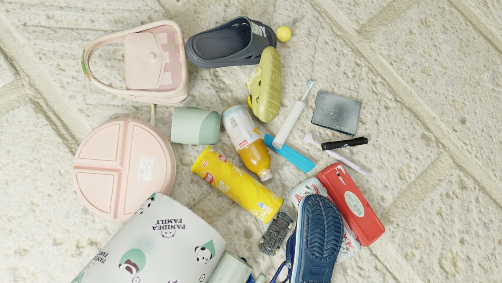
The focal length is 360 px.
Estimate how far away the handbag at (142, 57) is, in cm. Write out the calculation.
Opposite edges: (81, 62), (187, 62)
True size across the line of sight ≈ 24.6 cm
Size in pixels = 187 − 81 = 106 px
Depth = focal length × true size / size in pixels = 360 × 24.6 / 106 = 83.5 cm
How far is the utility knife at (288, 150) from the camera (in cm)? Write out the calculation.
Opposite edges: (260, 133), (312, 169)
True size across the line of sight ≈ 15.3 cm
Size in pixels = √((312 − 260)² + (169 − 133)²) = 63 px
Depth = focal length × true size / size in pixels = 360 × 15.3 / 63 = 87.4 cm
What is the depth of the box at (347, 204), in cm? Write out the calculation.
Opposite edges: (308, 179), (358, 252)
True size across the line of sight ≈ 20.7 cm
Size in pixels = √((358 − 308)² + (252 − 179)²) = 88 px
Depth = focal length × true size / size in pixels = 360 × 20.7 / 88 = 84.7 cm
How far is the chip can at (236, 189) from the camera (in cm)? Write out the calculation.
Opposite edges: (197, 157), (276, 213)
True size across the line of sight ≈ 21.9 cm
Size in pixels = √((276 − 197)² + (213 − 157)²) = 97 px
Depth = focal length × true size / size in pixels = 360 × 21.9 / 97 = 81.3 cm
